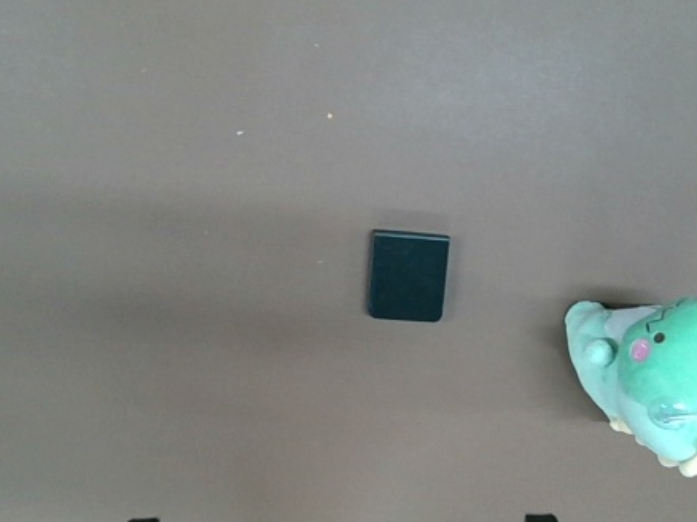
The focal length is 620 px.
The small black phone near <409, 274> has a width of 0.073 metres.
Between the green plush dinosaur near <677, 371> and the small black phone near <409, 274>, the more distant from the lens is the small black phone.
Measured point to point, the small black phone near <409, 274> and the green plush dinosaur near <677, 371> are 0.246 metres apart.
